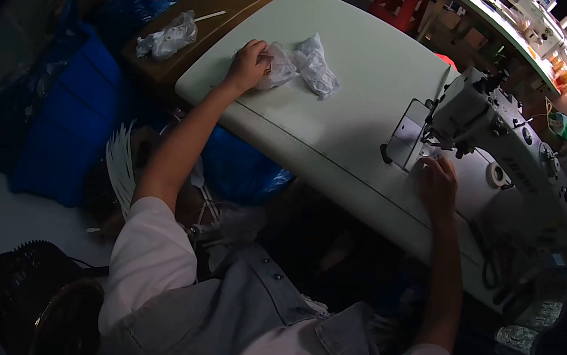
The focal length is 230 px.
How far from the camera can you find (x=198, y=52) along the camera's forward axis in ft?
2.276

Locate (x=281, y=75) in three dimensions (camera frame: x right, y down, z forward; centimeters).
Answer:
(-0.8, -19.3, 41.5)

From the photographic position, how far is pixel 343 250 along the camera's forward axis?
60.6cm

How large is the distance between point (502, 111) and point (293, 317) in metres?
0.400

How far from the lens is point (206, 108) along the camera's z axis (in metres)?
0.357

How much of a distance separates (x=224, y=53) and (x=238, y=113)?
17.6 cm

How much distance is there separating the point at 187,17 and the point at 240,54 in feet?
1.620

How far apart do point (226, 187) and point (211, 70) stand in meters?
0.687

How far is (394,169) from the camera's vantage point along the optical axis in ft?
1.391

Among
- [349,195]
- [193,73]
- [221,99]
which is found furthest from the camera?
[193,73]

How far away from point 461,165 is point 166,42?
3.240ft

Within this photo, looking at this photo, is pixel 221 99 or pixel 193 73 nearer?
pixel 221 99

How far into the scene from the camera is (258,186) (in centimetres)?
106.9

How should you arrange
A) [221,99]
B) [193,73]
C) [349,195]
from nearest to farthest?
[221,99]
[349,195]
[193,73]

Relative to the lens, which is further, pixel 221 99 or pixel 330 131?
pixel 330 131

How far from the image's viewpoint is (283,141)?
450 mm

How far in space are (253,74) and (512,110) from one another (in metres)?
0.447

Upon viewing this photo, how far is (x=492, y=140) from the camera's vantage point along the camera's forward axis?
23.6 centimetres

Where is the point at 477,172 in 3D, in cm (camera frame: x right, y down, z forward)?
(45.2, -1.6, 40.8)

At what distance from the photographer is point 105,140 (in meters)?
0.839

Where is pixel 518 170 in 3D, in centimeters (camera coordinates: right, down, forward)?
(37.1, -1.6, 22.8)

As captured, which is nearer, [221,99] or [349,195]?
[221,99]

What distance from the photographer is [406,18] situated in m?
1.102
